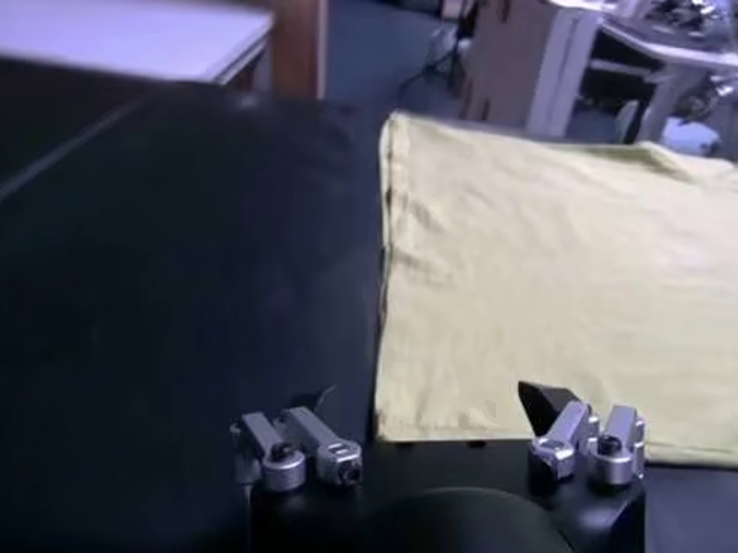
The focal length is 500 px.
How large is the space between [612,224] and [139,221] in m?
0.423

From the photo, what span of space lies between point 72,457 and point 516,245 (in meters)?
0.337

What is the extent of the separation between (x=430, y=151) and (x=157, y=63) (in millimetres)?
476

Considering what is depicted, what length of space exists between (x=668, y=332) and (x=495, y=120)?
1.315m

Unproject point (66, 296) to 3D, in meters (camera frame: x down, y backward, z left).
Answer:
(0.013, -0.330, 0.191)

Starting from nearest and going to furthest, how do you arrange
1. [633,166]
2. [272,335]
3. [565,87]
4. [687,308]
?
1. [272,335]
2. [687,308]
3. [633,166]
4. [565,87]

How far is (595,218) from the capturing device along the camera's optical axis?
0.470 meters

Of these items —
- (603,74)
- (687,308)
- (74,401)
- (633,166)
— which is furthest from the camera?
(603,74)

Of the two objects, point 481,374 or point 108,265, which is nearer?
point 481,374

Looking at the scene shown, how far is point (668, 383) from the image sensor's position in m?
0.301

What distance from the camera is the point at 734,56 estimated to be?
1.334 metres

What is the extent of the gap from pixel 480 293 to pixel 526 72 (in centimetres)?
112.6

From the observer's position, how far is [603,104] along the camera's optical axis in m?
3.628

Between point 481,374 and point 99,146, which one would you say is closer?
point 481,374

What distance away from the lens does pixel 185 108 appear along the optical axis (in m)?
0.600

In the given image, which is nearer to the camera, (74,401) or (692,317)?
(74,401)

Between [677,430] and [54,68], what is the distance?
0.792 metres

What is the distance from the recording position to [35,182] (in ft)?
1.439

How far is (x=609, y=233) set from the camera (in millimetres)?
448

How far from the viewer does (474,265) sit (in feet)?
1.278

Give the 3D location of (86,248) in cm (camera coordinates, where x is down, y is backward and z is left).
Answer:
(-2.0, -37.1, 20.2)

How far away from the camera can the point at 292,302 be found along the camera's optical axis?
1.118 feet

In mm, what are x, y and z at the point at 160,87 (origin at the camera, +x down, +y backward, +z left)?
(-238, -646, 262)
